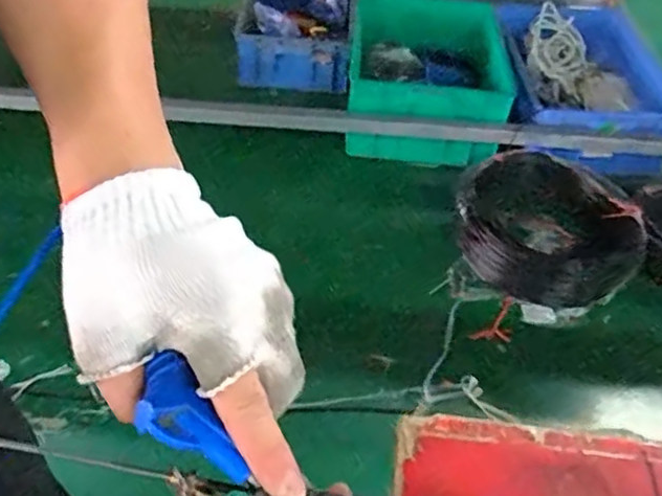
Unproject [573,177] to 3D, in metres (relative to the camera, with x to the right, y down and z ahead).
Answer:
(0.589, -0.172, 1.638)

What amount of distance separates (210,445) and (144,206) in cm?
11.2

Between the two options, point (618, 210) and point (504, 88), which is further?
point (504, 88)

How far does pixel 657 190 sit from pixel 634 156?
0.118 metres

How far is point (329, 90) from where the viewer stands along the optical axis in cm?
190.3

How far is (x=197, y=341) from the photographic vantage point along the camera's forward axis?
287 mm

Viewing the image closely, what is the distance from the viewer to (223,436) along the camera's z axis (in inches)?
11.54

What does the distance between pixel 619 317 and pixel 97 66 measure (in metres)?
1.358

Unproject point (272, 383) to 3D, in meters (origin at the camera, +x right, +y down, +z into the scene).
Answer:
(-0.027, 0.063, 0.309)

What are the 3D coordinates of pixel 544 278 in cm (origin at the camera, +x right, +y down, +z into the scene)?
(48.3, 7.0, 152.6)

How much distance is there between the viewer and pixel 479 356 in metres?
1.416

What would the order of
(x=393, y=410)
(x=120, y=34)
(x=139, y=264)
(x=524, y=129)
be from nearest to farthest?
(x=139, y=264) → (x=120, y=34) → (x=393, y=410) → (x=524, y=129)

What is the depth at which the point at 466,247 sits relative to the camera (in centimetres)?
154.8

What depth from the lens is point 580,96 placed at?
75.60 inches

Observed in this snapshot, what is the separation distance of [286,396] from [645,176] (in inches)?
62.59

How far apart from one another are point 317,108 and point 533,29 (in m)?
0.734

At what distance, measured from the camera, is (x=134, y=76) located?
1.142ft

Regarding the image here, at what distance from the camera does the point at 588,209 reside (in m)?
1.591

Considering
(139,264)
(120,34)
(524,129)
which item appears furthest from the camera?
(524,129)

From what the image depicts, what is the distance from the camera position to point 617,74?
2.051m

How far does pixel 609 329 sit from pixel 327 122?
89.9 cm

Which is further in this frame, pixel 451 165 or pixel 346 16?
pixel 346 16

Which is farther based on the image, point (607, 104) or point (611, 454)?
point (607, 104)
